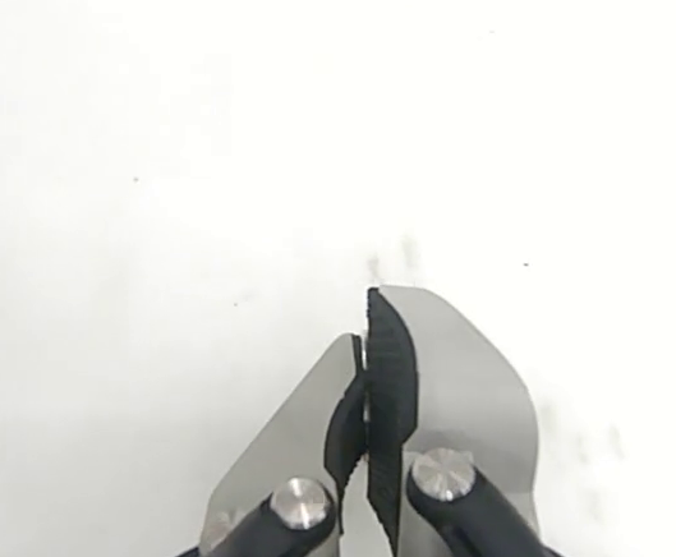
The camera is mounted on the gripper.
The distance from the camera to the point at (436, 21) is 19.0 cm.
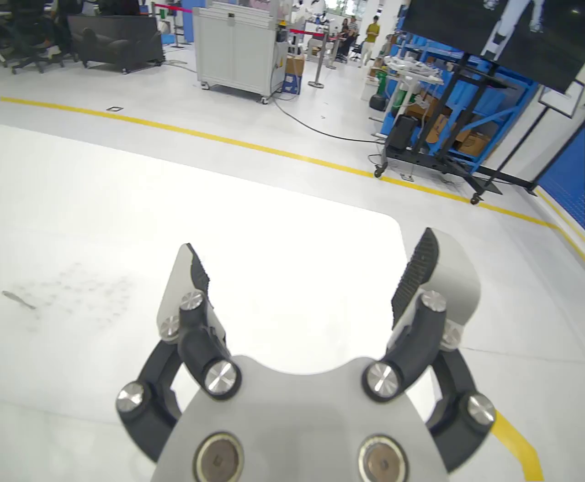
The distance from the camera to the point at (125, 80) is 269.3 cm.
